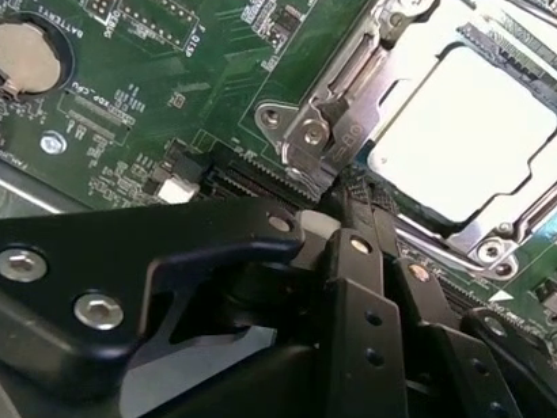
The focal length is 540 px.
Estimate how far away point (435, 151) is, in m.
0.155
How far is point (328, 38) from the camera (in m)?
0.147
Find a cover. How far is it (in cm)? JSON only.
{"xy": [416, 10], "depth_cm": 13.5}
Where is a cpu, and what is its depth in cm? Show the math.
Location: (463, 133)
Edge pixels: (420, 201), (513, 79)
Span in the image = sqrt((513 - 420)^2 + (201 - 79)^2) = 153 px
Actual span: about 4.3 cm
Depth = focal length * actual span / span in the image = 540 * 4.3 / 153 = 15.2 cm
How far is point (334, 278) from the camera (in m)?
0.102
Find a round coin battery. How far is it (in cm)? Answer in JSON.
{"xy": [26, 57], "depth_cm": 14.8}
